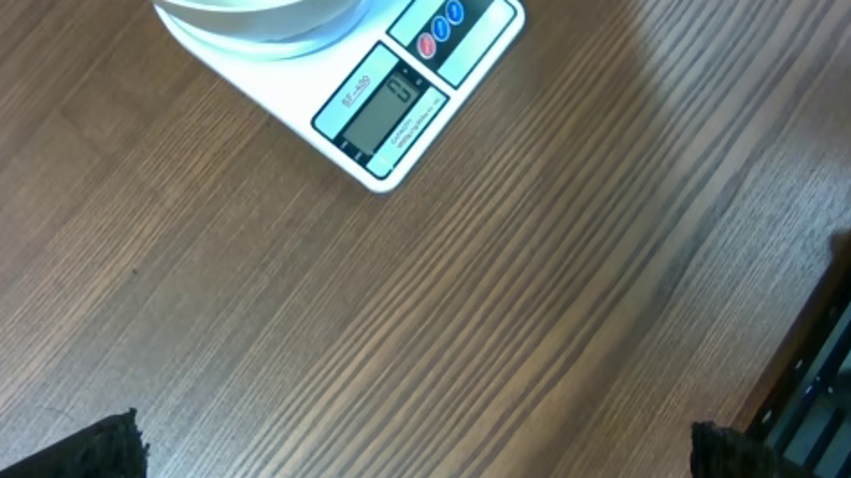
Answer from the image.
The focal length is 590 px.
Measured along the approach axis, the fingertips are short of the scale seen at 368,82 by 28.1 cm.
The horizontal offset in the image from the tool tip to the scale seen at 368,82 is 3.6 cm to the left.
